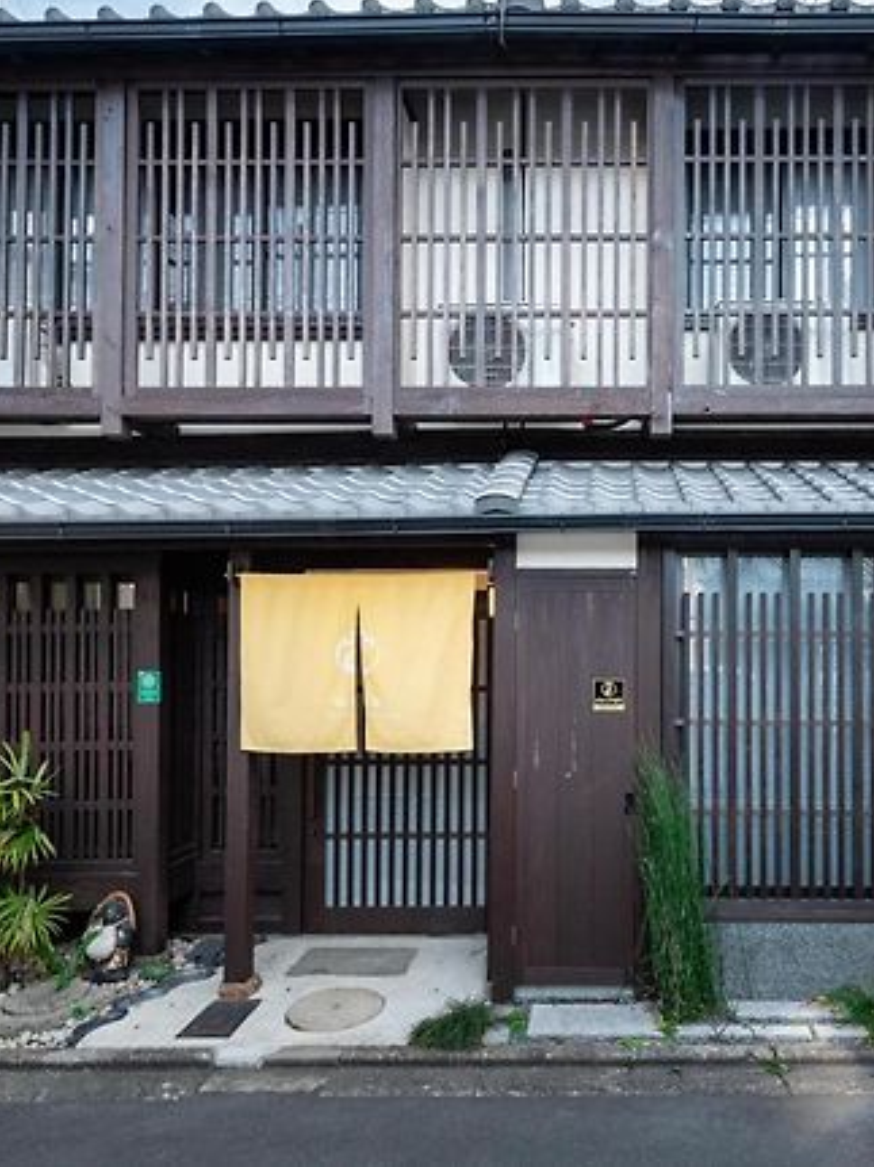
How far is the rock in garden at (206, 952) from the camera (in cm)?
689.1
